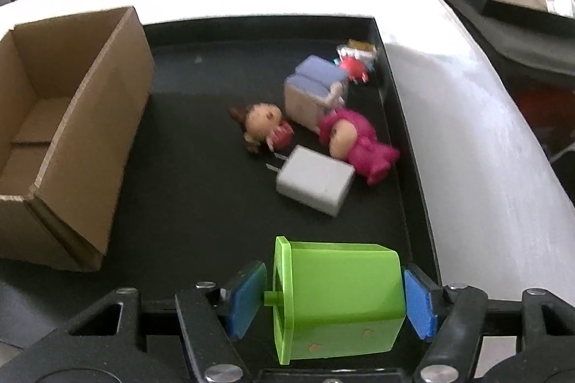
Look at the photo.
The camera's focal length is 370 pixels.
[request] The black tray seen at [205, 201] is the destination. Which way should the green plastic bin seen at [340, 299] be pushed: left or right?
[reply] Left.
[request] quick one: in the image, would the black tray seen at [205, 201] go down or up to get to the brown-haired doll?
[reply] Up.
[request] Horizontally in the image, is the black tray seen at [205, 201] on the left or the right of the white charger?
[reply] Left.
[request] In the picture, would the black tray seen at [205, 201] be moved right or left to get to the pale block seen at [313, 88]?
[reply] Right.
